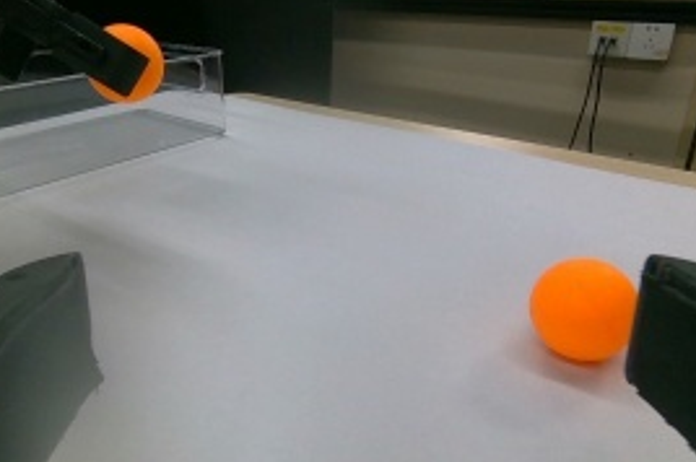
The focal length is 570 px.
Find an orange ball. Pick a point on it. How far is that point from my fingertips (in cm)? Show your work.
Where the fingertips would meet: at (350, 268), depth ≈ 11.2 cm
Orange ball: at (583, 297), depth ≈ 20.6 cm
Ahead = object depth - fingertip depth = 20.6 - 11.2 = 9.4 cm
Right of the fingertips ≈ 9.3 cm
Down from the fingertips ≈ 1.6 cm
Distance = √(ahead² + right² + down²) = √(9.4² + 9.3² + 1.6²) = 13.3 cm
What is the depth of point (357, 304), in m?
0.266
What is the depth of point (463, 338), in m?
0.240
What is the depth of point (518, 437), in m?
0.190
